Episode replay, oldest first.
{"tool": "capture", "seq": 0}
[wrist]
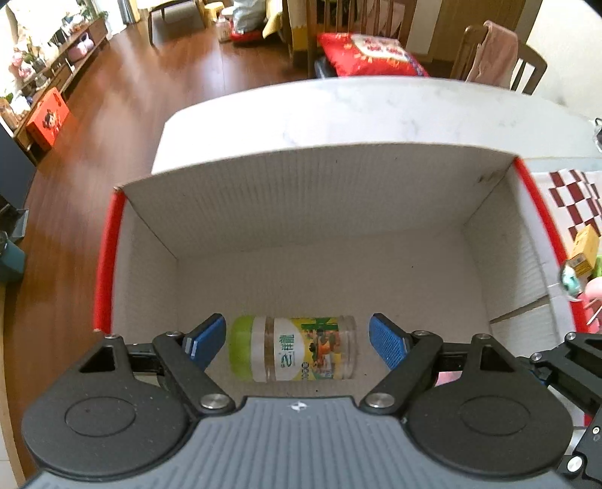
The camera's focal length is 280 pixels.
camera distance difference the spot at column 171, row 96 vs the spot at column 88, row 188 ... 0.3 metres.
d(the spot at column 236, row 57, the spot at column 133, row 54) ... 1.3 metres.
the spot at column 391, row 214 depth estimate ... 0.2 metres.
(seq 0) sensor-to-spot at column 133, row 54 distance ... 2.0 metres.
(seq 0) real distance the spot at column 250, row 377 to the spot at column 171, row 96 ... 1.9 metres.
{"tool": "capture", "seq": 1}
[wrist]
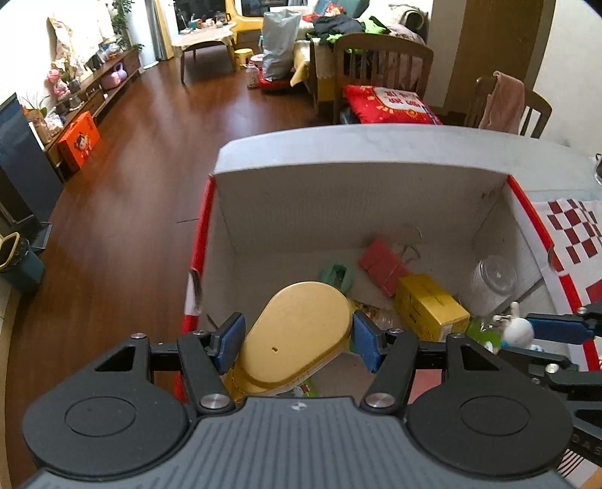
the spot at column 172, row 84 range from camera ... 2.5 metres.
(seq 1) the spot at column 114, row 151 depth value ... 1.8 metres.
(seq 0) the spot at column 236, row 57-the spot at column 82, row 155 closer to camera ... The spot at column 82, row 155.
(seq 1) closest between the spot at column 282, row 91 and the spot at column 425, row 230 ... The spot at column 425, row 230.
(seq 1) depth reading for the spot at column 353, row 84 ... 1.4 metres.
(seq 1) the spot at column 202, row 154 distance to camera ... 1.7 metres.
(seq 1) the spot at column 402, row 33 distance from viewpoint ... 1.3 metres.
